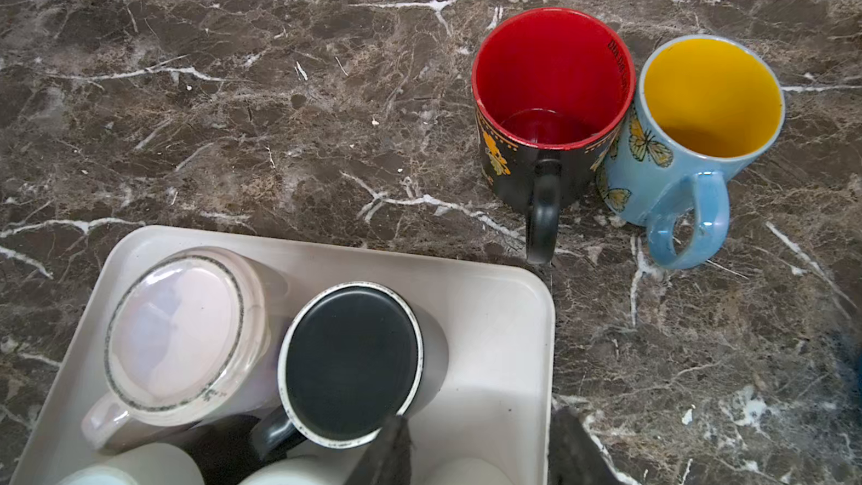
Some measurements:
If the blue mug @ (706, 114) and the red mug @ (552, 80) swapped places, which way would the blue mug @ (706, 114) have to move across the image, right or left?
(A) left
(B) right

(A)

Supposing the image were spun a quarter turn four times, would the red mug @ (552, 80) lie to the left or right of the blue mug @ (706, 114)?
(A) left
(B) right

(A)

